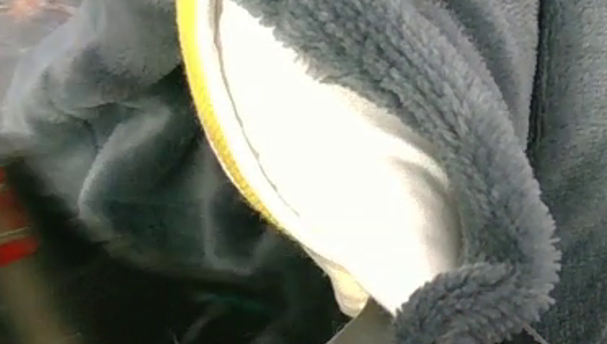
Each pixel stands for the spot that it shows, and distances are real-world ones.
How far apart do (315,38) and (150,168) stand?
7.38 inches

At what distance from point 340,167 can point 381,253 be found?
15 millimetres

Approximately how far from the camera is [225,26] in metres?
0.122

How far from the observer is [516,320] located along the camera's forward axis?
0.302ft

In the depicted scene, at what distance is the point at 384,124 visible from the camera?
11.0cm

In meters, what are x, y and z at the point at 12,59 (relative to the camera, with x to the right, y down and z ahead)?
(-0.128, -0.051, 0.354)

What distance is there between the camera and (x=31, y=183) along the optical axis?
17.9cm

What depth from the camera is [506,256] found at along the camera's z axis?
0.310 ft

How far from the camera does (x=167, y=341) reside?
21.7 centimetres

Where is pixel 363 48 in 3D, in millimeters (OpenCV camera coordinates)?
(9, -18, 102)

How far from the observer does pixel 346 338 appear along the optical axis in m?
0.098

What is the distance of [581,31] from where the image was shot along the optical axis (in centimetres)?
17.3

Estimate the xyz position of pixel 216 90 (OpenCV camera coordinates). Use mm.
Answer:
(-14, -13, 122)

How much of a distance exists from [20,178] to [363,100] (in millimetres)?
97

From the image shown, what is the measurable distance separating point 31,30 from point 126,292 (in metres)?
0.190

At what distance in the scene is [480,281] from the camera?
0.306ft

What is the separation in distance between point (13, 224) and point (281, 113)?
0.080 meters
